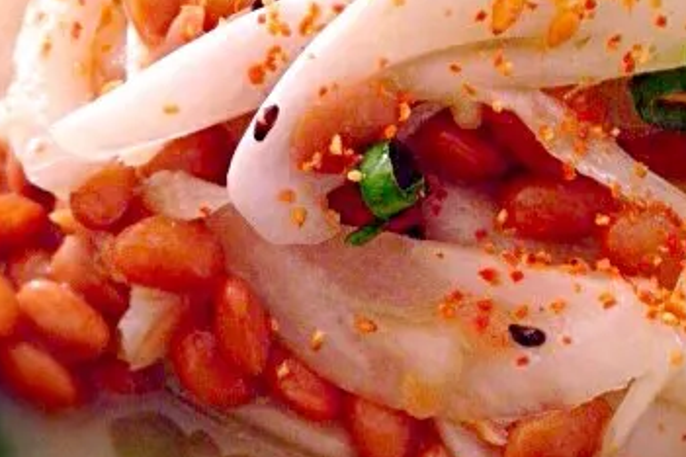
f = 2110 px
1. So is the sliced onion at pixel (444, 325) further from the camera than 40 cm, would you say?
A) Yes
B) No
B
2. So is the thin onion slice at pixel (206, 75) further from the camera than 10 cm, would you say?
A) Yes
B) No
A
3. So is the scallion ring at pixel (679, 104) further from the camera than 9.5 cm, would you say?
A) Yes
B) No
A
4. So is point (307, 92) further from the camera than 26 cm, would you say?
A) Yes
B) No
B
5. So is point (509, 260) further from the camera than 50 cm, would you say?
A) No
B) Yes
A
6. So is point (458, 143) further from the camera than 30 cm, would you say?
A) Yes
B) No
B
